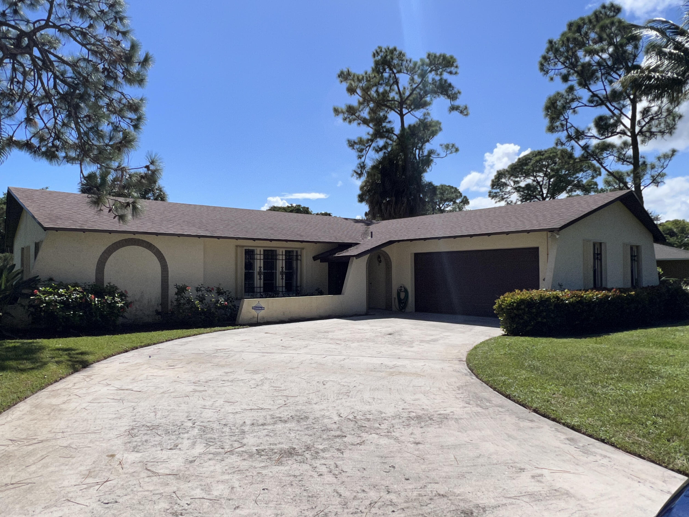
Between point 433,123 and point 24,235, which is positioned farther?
point 433,123

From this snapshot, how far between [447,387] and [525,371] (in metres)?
1.46

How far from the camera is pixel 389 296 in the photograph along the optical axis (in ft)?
61.1

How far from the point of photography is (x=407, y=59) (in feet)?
116

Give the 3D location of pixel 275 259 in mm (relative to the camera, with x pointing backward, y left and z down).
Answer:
(-17188, 2643, 22)

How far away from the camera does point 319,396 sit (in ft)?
20.1

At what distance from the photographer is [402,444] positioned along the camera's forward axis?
4.48 m

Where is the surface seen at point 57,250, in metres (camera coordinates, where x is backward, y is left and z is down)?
(-12.70, 8.06, -0.24)

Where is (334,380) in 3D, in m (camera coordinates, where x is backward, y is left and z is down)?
(-6.93, 0.15, 1.87)

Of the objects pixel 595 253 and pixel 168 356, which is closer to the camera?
pixel 168 356

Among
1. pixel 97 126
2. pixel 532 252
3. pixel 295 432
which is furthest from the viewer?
pixel 532 252

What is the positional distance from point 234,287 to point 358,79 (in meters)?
26.0

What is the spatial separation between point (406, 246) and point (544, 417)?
12.8m

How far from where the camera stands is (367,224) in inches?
903

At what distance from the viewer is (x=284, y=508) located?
3330mm

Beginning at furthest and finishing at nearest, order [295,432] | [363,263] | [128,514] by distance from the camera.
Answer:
[363,263] > [295,432] > [128,514]

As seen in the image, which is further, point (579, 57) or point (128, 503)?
point (579, 57)

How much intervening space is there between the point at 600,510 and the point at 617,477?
654 millimetres

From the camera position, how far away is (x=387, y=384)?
6.69 m

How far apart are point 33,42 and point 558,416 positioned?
40.1 ft

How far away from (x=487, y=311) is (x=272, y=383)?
34.3 ft

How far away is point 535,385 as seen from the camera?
6324 mm

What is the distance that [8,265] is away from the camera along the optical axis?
12.5 metres
